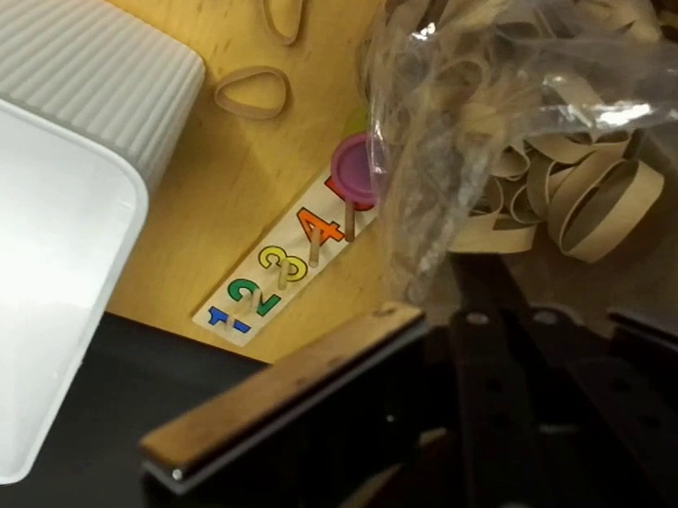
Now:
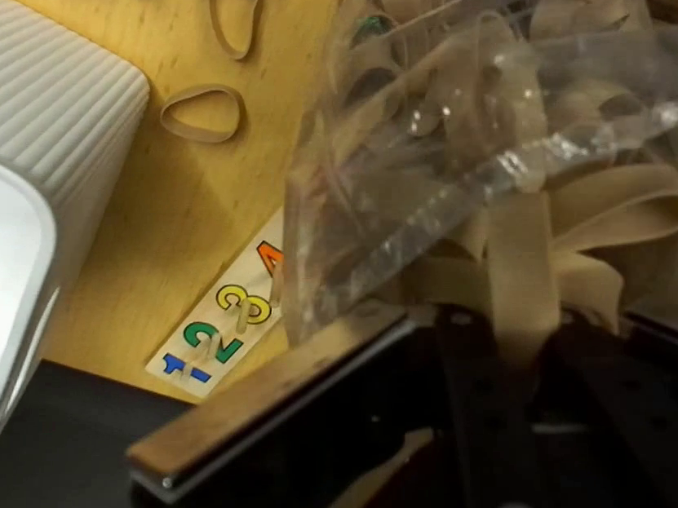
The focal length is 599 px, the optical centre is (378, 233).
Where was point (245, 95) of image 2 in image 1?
[291, 76]
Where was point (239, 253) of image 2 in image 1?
[280, 217]
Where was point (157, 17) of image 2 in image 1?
[213, 6]
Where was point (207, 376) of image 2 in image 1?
[247, 327]
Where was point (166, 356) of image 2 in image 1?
[211, 309]
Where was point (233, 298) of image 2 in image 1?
[274, 257]
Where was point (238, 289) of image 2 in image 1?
[278, 249]
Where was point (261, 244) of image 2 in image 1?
[301, 210]
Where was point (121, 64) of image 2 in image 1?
[182, 48]
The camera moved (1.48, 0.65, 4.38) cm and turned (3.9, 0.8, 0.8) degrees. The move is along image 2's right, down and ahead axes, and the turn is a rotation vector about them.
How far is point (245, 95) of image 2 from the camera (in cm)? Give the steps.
In image 1: (291, 76)
Lens distortion: small
Without the rotation = (291, 76) rotated by (-3.9, -0.8, -0.8) degrees = (282, 120)
Disparity in x = 282 − 245 = 37 px
Pixels from centre = 282 − 378 = -96 px
Depth = (focal length × move right − pixels from centre × move ahead) ÷ disparity = (599 × 1.48 − (-96) × 4.38) ÷ 37 = (886.52 − (-420.48)) ÷ 37 = 1307 ÷ 37 = 35.3 cm
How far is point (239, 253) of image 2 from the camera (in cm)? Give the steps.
In image 1: (280, 217)
Lens distortion: small
Without the rotation = (280, 217) rotated by (-3.9, -0.8, -0.8) degrees = (271, 259)
Disparity in x = 271 − 239 = 32 px
Pixels from centre = 271 − 378 = -107 px
Depth = (focal length × move right − pixels from centre × move ahead) ÷ disparity = (599 × 1.48 − (-107) × 4.38) ÷ 32 = (886.52 − (-468.66)) ÷ 32 = 1355.18 ÷ 32 = 42.3 cm
